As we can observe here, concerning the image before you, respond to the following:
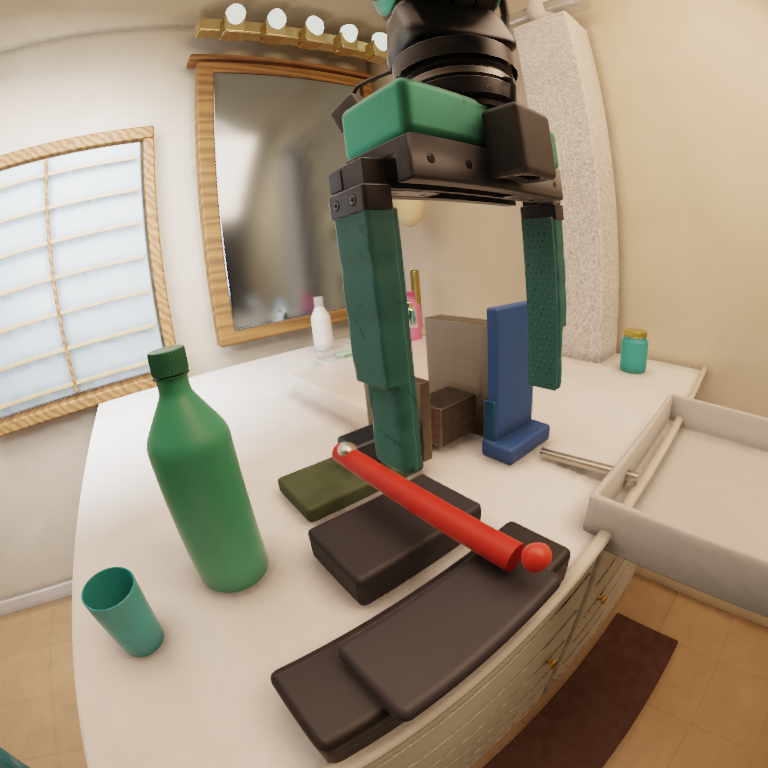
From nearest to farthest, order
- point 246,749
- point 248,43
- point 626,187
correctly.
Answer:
point 246,749
point 626,187
point 248,43

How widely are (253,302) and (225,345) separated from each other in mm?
230

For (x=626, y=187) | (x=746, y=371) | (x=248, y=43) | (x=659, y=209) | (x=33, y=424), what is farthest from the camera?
(x=248, y=43)

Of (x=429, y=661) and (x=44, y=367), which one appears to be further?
(x=44, y=367)

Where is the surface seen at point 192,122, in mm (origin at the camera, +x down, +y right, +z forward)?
(-1194, -875, 1317)

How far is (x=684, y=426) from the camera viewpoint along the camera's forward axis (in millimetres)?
675

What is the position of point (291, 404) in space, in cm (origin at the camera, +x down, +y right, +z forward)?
(5.6, -25.4, 103.3)

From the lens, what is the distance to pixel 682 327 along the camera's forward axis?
998mm

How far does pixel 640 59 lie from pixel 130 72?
6.743 ft

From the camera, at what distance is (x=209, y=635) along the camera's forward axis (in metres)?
0.338

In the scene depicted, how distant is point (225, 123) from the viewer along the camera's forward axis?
1.327 m

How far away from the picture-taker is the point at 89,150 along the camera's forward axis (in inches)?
40.44

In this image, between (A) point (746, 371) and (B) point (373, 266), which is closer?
(B) point (373, 266)

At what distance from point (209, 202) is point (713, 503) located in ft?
6.087

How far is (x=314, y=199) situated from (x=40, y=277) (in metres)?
1.291

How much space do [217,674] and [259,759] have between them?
0.360ft

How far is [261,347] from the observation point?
1.801m

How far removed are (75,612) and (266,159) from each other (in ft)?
5.805

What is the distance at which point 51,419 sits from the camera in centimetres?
113.5

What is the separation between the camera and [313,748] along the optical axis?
0.219 metres

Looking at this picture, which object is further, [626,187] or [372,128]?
[626,187]

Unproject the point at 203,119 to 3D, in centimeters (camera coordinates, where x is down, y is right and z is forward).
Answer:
(-114.2, -78.0, 125.6)

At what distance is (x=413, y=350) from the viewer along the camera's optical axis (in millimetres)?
1238
